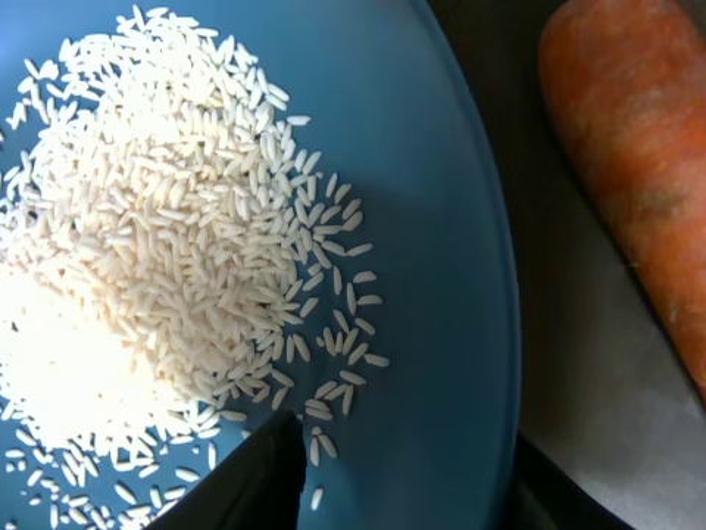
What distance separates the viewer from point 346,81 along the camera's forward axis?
0.338 feet

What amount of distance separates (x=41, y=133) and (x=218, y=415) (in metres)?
0.09

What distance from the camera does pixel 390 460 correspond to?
0.342 feet

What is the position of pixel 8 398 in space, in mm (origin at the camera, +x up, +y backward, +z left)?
(-38, -141, 98)

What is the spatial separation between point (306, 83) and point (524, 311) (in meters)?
0.07

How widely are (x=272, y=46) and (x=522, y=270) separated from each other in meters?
0.08

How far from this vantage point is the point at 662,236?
82 millimetres

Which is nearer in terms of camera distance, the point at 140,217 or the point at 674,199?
the point at 674,199

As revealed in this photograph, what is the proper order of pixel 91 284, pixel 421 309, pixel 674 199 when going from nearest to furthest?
1. pixel 674 199
2. pixel 421 309
3. pixel 91 284

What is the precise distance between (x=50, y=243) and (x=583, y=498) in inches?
5.09

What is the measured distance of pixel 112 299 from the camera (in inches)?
4.69

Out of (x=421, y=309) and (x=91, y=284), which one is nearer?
(x=421, y=309)

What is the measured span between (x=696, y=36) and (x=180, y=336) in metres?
0.12

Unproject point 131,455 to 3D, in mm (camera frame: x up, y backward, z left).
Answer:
(-51, -131, 59)

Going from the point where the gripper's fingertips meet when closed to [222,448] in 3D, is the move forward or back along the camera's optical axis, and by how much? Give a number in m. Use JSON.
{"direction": "forward", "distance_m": 0.029}

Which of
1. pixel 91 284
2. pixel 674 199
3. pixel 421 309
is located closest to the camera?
pixel 674 199

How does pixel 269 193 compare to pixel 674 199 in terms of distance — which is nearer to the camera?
pixel 674 199

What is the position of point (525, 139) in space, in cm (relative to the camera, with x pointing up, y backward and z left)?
(2.9, -10.8, -4.0)

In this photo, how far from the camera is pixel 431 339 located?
3.81 inches

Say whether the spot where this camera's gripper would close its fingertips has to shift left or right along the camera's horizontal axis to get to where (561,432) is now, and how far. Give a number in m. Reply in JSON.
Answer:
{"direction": "right", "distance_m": 0.044}

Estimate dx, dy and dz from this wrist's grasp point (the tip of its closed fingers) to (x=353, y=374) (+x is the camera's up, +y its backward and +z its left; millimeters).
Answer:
(9, -16, 4)

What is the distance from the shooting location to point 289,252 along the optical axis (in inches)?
4.50

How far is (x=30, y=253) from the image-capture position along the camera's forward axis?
12.8cm

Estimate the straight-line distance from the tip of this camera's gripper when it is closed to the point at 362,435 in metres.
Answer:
0.02

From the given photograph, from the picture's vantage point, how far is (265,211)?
0.375 feet

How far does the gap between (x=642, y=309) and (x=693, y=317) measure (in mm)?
19

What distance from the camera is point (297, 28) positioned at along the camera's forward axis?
0.11m
